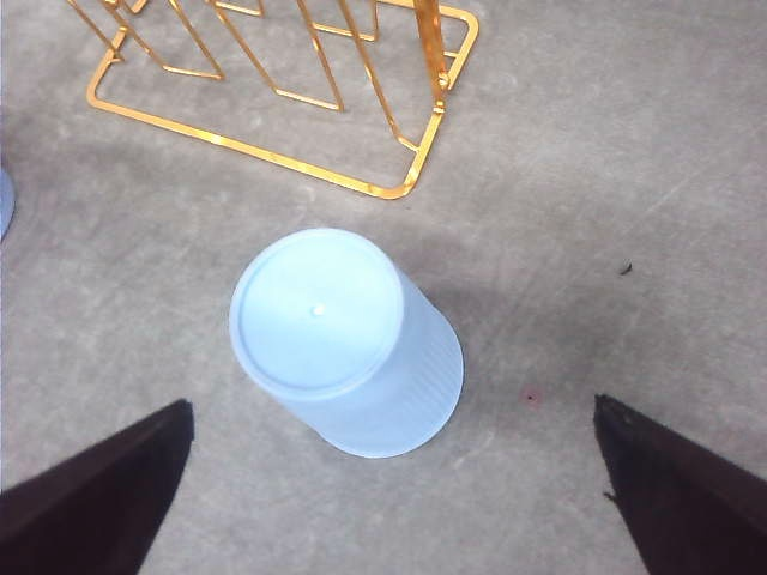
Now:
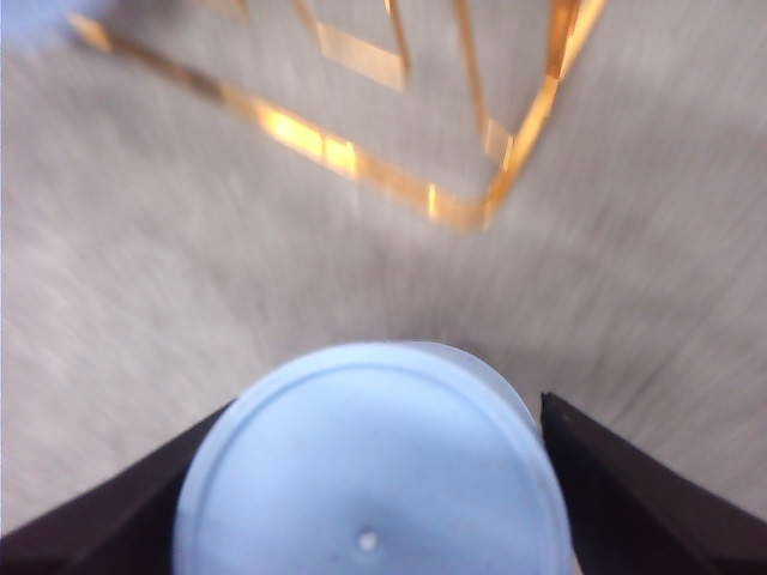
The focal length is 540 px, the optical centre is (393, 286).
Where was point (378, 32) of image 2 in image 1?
[320, 93]
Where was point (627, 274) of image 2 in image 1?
[504, 221]
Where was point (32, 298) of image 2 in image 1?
[65, 295]
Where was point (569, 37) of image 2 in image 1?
[445, 82]
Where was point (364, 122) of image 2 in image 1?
[315, 147]
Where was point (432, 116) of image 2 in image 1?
[362, 139]
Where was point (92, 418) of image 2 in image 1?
[119, 375]
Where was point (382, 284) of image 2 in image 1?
hidden
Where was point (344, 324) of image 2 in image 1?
hidden
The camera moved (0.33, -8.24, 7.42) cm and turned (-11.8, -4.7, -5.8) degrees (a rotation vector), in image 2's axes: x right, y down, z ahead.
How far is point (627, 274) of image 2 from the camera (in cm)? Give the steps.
In image 1: (504, 221)
Lens distortion: small
With the camera's turn undone = (504, 221) rotated by (11.8, 4.7, 5.8) degrees = (570, 116)
Disparity in y = 116 - 274 = -158 px
Pixels from centre = 116 - 286 = -170 px
Depth = (focal length * move down - pixels from centre * move ahead) / disparity = (540 * (-8.24) - (-170) * 7.42) / (-158) = (-4449.6 - (-1261.4)) / (-158) = -3188.2 / (-158) = 20.2 cm
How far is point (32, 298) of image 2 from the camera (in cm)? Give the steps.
In image 1: (65, 295)
Lens distortion: small
With the camera's turn undone = (65, 295) rotated by (11.8, 4.7, 5.8) degrees = (122, 154)
Disparity in y = 154 - 298 = -144 px
Pixels from centre = 154 - 286 = -132 px
Depth = (focal length * move down - pixels from centre * move ahead) / disparity = (540 * (-8.24) - (-132) * 7.42) / (-144) = (-4449.6 - (-979.44)) / (-144) = -3470.16 / (-144) = 24.1 cm
